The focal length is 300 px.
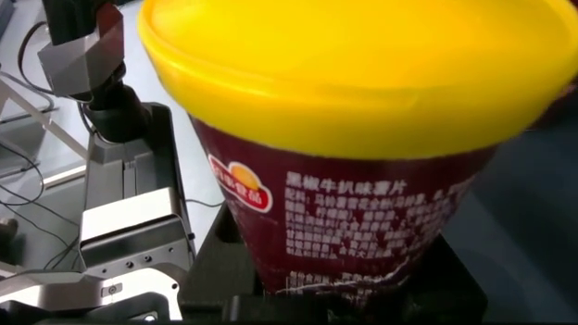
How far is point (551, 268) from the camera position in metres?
0.225

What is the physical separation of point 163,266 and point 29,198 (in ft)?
5.592

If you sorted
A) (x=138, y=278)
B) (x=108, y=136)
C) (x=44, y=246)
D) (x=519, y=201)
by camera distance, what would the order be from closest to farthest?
(x=519, y=201), (x=138, y=278), (x=108, y=136), (x=44, y=246)

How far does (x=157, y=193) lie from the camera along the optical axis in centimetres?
45.9

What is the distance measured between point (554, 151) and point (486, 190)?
0.072 m

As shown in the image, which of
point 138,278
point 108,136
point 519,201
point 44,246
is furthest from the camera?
point 44,246

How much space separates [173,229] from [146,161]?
13.2 cm

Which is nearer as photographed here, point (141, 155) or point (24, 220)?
point (141, 155)

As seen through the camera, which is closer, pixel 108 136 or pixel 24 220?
pixel 108 136

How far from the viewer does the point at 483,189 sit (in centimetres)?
26.8

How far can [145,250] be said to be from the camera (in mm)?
435

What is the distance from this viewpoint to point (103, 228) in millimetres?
426

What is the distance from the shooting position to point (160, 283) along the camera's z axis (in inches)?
14.43

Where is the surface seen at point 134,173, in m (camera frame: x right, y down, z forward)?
(-0.249, 0.018, 0.486)

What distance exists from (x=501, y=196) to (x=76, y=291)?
17.73 inches

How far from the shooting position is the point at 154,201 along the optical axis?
1.482 ft

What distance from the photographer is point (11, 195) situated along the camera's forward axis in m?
1.630

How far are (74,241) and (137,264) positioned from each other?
125.1 centimetres

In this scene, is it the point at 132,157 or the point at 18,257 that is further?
the point at 18,257

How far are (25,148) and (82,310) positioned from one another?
6.986ft

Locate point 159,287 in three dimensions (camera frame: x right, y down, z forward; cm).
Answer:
(-15.6, 15.1, 36.3)

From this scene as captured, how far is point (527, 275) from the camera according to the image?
227 millimetres

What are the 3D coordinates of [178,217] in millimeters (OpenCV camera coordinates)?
(-163, 80, 443)
